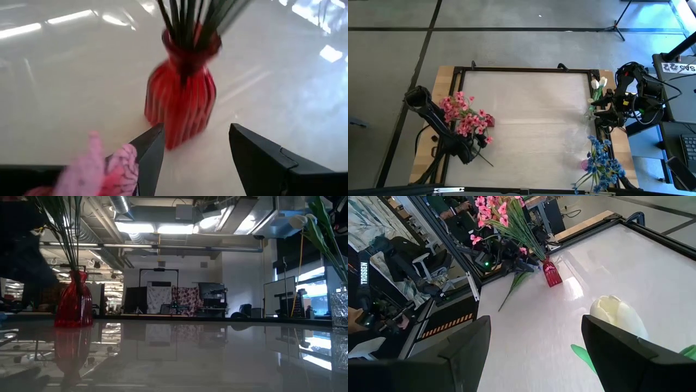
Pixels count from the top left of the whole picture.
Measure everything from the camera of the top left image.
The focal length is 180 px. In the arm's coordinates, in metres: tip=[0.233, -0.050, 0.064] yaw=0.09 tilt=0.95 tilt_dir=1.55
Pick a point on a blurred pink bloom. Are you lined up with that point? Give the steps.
Blurred pink bloom: at (105, 171)
Going straight down, the gripper lands at: (174, 162)
Gap right in the picture ≈ -0.036 m
Gap up in the picture ≈ -0.034 m
Picture right, in the arm's axes = (cos(yaw), sin(yaw)) = (cos(0.09), sin(0.09)) = (0.996, 0.090)
Picture up, in the arm's axes = (-sin(yaw), cos(yaw)) = (-0.090, 0.996)
Move = gap right × picture right + gap up × picture up = -0.036 × (0.996, 0.090) + (-0.034) × (-0.090, 0.996) = (-0.033, -0.037) m
Goal = tip + move = (0.233, -0.050) + (-0.033, -0.037) = (0.200, -0.087) m
Length of the move = √((-0.033)² + (-0.037)²) = 0.050 m
Lined up (within 0.02 m)? 0.050 ≥ 0.02, so no
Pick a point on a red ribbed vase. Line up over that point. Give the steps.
Red ribbed vase: at (182, 106)
Going straight down, the gripper lands at: (174, 162)
Gap right in the picture ≈ -0.003 m
Gap up in the picture ≈ 0.027 m
Picture right, in the arm's axes = (cos(yaw), sin(yaw)) = (cos(0.09), sin(0.09)) = (0.996, 0.090)
Picture up, in the arm's axes = (-sin(yaw), cos(yaw)) = (-0.090, 0.996)
Move = gap right × picture right + gap up × picture up = -0.003 × (0.996, 0.090) + 0.027 × (-0.090, 0.996) = (-0.005, 0.027) m
Goal = tip + move = (0.233, -0.050) + (-0.005, 0.027) = (0.228, -0.023) m
Length of the move = √((-0.005)² + 0.027²) = 0.027 m
Lined up already (within 0.02 m)? 0.027 ≥ 0.02, so no
